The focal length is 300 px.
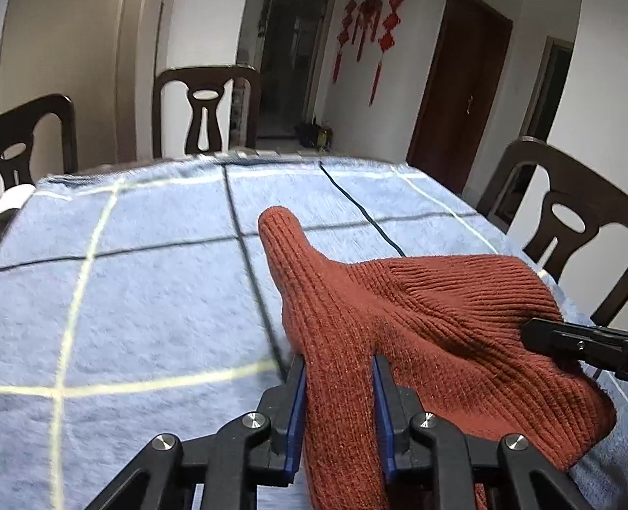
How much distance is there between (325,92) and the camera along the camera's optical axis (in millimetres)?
3198

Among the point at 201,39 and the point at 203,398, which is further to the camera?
the point at 201,39

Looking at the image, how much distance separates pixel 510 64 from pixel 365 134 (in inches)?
64.23

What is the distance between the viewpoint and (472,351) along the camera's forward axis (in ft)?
0.424

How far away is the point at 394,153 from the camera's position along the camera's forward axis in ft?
7.943

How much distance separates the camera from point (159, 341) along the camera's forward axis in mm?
194

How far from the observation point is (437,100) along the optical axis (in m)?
2.166

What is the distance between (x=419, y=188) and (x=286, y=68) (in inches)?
133.74

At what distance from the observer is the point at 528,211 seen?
1.231 m

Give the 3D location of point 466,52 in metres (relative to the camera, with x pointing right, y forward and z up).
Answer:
(1.278, 1.979, 1.836)

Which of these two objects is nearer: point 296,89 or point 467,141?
point 467,141

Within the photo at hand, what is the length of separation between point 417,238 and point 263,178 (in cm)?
23.2

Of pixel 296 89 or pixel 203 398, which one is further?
pixel 296 89

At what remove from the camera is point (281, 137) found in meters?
3.443

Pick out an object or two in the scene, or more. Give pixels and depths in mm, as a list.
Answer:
- rust-red ribbed knit garment (440,329): 133 mm
- blue checked tablecloth (146,299): 223 mm

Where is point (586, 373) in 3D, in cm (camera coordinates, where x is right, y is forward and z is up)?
(16.4, 11.7, -6.8)

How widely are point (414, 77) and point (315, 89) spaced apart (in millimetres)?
1496

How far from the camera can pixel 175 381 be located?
0.560 feet
